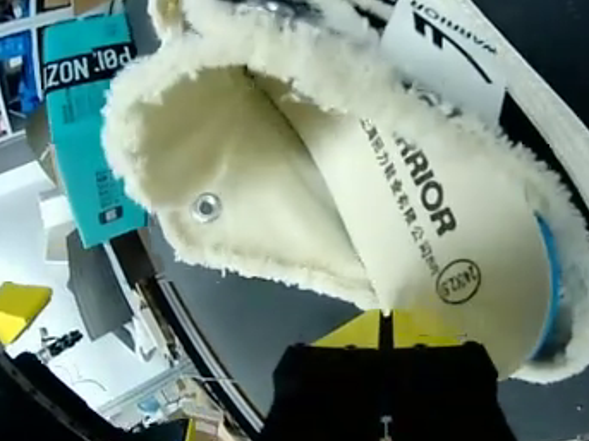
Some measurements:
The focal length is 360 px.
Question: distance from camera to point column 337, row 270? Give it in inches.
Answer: 4.9in

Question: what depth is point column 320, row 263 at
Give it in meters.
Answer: 0.123m

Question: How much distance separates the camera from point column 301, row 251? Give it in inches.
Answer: 4.8in

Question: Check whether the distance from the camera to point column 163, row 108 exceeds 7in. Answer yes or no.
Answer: No

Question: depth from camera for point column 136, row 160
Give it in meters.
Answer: 0.079m

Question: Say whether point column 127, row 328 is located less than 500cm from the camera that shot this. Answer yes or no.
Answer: Yes

